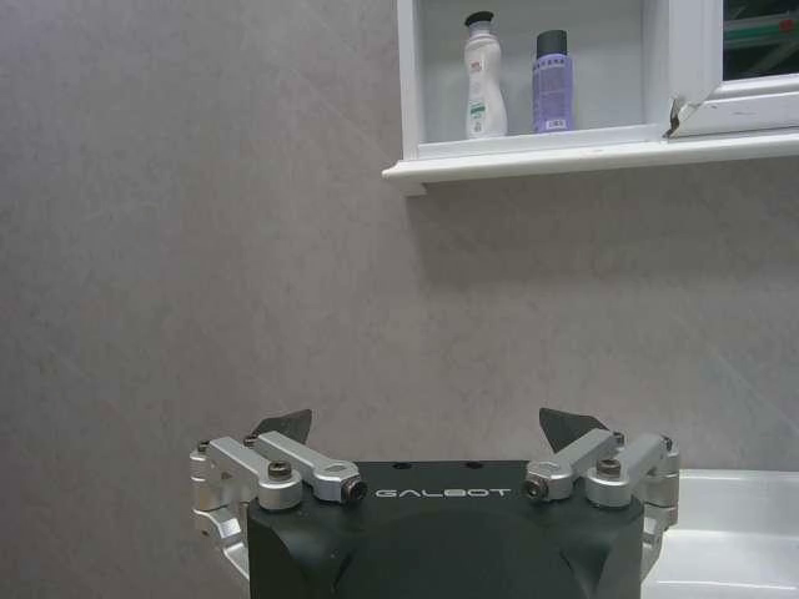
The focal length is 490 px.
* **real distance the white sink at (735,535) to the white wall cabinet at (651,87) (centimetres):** 54
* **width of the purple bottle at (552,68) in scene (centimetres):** 4
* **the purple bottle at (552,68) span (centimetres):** 11
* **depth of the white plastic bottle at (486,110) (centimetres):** 56
